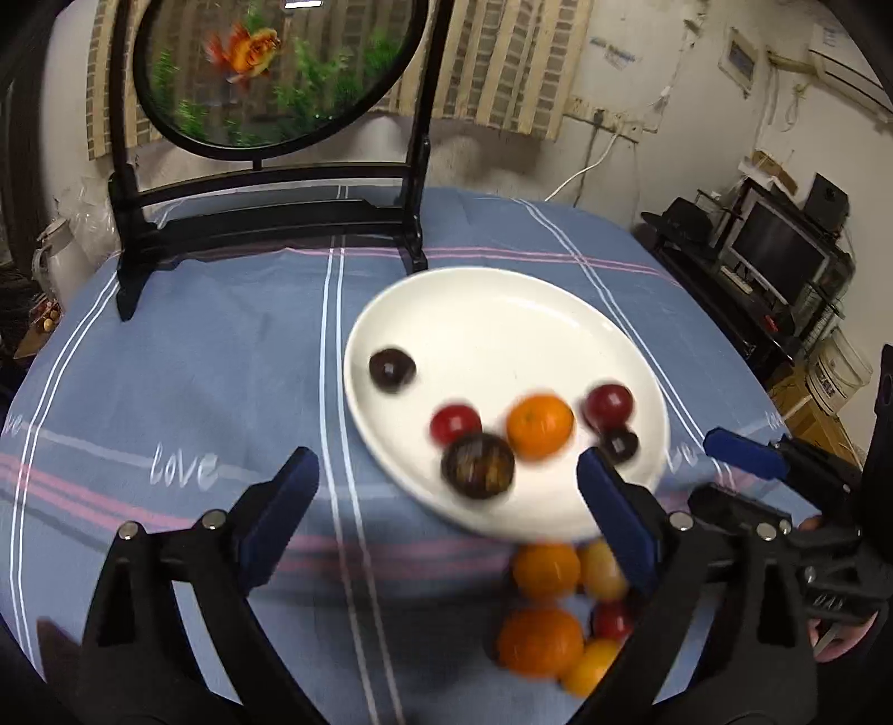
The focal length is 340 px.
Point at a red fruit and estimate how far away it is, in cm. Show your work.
Position in the image: (455, 424)
Endpoints: (429, 432), (476, 412)
Span in pixels = √((476 - 429)² + (432 - 412)²) = 51 px
Real span ≈ 3.1 cm
Distance from the camera = focal length × real span / span in pixels = 340 × 3.1 / 51 = 20.7 cm
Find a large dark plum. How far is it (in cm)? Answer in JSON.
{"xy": [477, 466], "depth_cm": 17.6}
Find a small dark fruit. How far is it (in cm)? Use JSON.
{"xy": [620, 444], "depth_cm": 21.0}
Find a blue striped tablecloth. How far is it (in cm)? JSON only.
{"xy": [196, 362], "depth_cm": 22.6}
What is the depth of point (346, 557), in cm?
15.8
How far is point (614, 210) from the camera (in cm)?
109.5
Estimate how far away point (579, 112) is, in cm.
83.3
